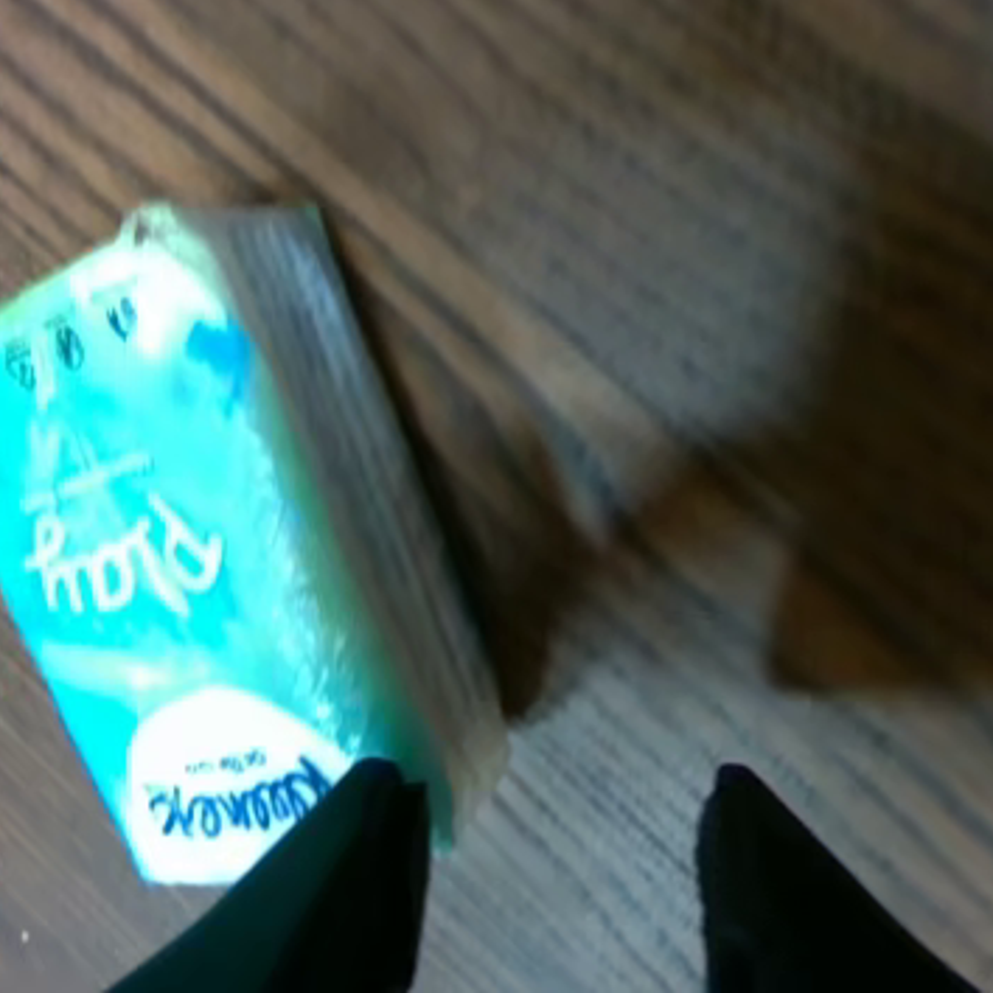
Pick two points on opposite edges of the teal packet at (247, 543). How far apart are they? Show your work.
Real size: about 5.1 cm
Edges: (20, 630), (416, 479)
Size in the image = sqrt((416 - 20)^2 + (630 - 479)^2) = 424 px
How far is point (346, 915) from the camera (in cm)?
7.2
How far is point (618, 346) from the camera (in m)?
0.104
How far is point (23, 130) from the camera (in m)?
0.125
